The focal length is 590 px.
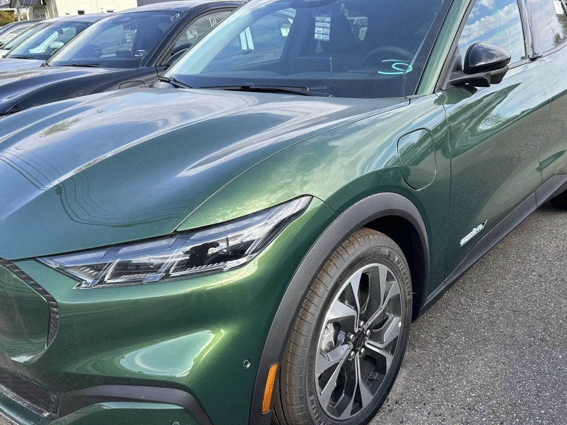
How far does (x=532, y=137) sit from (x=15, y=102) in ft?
12.1

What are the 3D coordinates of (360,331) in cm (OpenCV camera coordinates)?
(28, 44, 216)

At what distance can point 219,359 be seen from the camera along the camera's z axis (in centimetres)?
162

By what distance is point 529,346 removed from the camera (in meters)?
2.83

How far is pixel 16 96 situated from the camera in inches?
183

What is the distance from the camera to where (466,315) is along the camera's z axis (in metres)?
3.14

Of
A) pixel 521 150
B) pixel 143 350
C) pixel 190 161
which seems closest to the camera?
pixel 143 350

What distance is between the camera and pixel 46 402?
1.78 m

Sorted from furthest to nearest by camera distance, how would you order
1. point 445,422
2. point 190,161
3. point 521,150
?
point 521,150 → point 445,422 → point 190,161

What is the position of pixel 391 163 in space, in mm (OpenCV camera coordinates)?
(384, -176, 2133)

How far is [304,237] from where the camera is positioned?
177cm

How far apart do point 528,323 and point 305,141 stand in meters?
1.78

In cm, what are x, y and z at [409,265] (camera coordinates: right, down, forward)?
(52, 22, 243)

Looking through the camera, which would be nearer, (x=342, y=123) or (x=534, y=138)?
(x=342, y=123)

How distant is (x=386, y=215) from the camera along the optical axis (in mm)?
2110

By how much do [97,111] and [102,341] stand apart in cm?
136

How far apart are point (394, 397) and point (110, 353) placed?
1.34 meters

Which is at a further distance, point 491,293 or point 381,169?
point 491,293

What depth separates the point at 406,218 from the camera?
222 centimetres

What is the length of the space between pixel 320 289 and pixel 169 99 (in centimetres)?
130

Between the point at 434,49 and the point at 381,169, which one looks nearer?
the point at 381,169

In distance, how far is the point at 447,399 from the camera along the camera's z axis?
2.46m

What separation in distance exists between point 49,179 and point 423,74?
1557mm
